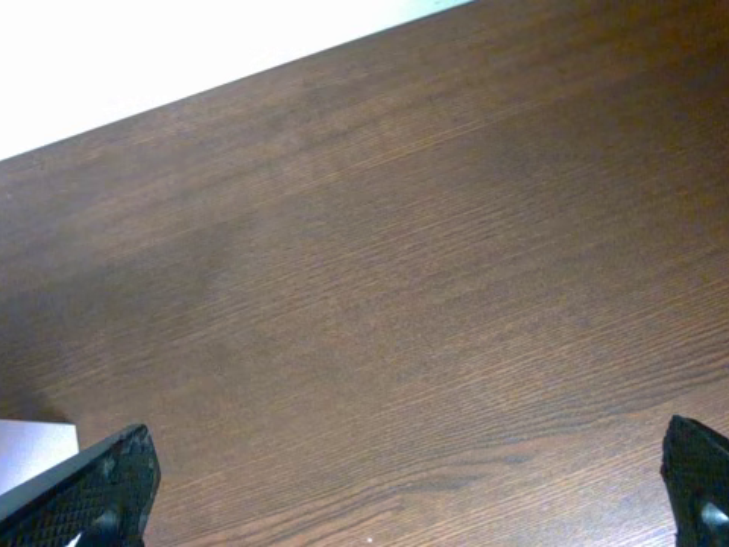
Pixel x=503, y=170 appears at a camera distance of 43.3 centimeters.
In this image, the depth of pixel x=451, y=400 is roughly 37.3 centimeters.
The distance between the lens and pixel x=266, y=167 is 46.0 centimeters.
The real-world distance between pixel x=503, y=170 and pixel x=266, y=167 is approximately 21.6 centimeters.
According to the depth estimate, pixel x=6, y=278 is 45.0 centimeters from the camera.
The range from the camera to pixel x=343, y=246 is 42.5 centimeters.
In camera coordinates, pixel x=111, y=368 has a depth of 41.1 centimeters.
